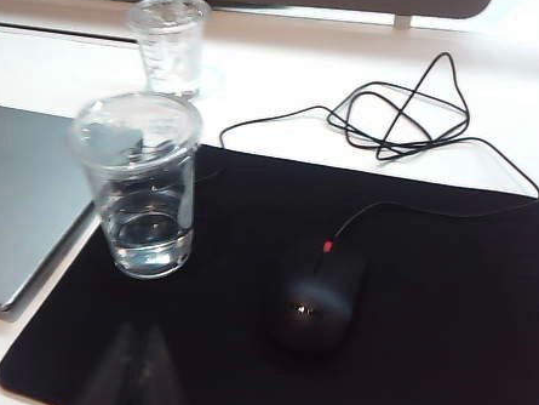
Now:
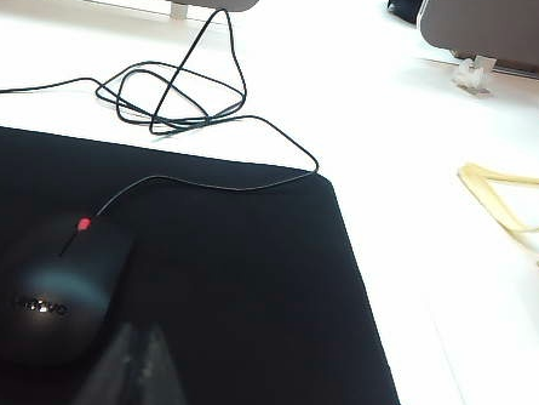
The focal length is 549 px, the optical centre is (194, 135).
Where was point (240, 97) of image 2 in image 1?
[463, 117]
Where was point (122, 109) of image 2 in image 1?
[351, 135]
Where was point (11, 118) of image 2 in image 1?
[263, 145]
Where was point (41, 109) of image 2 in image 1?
[283, 136]
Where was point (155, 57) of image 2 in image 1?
[379, 77]
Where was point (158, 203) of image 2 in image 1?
[385, 226]
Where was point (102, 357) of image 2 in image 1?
[347, 349]
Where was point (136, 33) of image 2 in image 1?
[360, 51]
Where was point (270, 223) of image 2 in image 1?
[490, 250]
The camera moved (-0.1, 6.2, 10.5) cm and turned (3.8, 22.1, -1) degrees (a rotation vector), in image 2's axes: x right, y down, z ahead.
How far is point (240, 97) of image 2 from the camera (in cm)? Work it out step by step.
Match in image 1: (463, 117)
Lens distortion: small
Without the rotation = (463, 117) rotated by (-3.8, -22.1, 1) degrees = (232, 156)
Shift in y = 156 - 97 = 59 px
Pixels from centre = 156 - 135 = 21 px
Depth = (focal length · move down - pixels from centre · move ahead) / shift = (549 · 6.2 - 21 · 10.5) / 59 = (3403.8 - 220.5) / 59 = 3183.3 / 59 = 54.0 cm
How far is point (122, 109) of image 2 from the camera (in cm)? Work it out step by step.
Match in image 1: (351, 135)
Lens distortion: small
Without the rotation = (351, 135) rotated by (-3.8, -22.1, 1) degrees = (135, 172)
Shift in y = 172 - 109 = 63 px
Pixels from centre = 172 - 135 = 37 px
Depth = (focal length · move down - pixels from centre · move ahead) / shift = (549 · 6.2 - 37 · 10.5) / 63 = (3403.8 - 388.5) / 63 = 3015.3 / 63 = 47.9 cm
